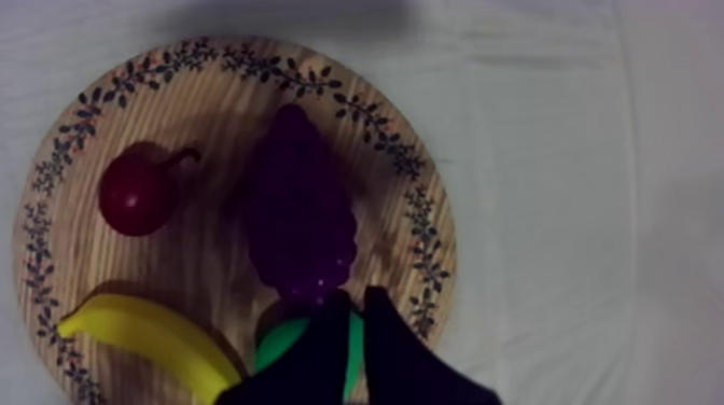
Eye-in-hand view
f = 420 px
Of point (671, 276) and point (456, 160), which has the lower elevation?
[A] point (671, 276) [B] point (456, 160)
B
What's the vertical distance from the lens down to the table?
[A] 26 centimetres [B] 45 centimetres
A
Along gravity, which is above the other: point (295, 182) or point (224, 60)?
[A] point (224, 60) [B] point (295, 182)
B
